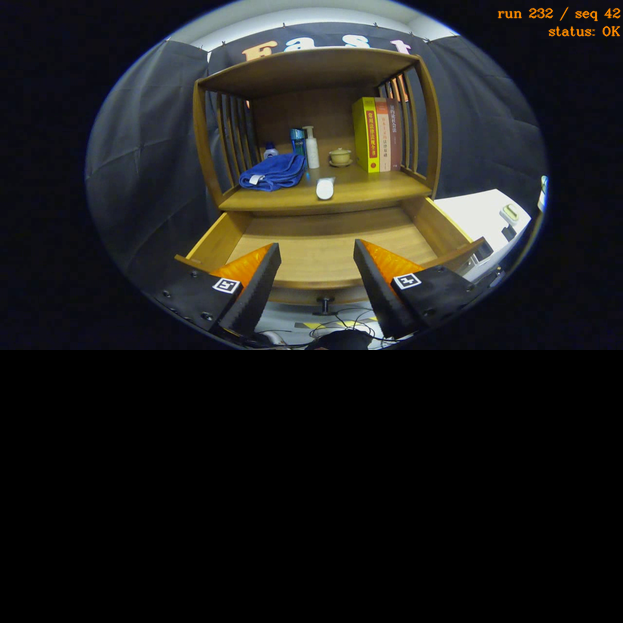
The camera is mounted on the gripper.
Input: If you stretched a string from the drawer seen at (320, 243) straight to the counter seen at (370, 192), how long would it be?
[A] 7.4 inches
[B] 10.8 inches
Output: [A] 7.4 inches
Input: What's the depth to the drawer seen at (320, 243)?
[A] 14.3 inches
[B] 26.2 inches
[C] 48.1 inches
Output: [A] 14.3 inches
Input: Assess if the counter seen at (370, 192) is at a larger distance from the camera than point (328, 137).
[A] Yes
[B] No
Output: [B] No
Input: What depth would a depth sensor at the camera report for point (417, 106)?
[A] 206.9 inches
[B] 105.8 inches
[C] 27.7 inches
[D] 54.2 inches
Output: [C] 27.7 inches
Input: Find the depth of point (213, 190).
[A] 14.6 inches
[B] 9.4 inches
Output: [A] 14.6 inches
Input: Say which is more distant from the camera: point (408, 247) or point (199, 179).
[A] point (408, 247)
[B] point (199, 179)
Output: [B] point (199, 179)
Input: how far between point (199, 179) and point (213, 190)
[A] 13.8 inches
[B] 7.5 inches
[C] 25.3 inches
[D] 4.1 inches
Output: [C] 25.3 inches
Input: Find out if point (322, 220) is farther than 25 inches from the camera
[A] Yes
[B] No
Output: [B] No
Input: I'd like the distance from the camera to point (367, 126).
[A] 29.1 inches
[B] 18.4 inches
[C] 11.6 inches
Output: [B] 18.4 inches
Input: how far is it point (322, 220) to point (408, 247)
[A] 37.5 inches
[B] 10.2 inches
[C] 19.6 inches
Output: [B] 10.2 inches
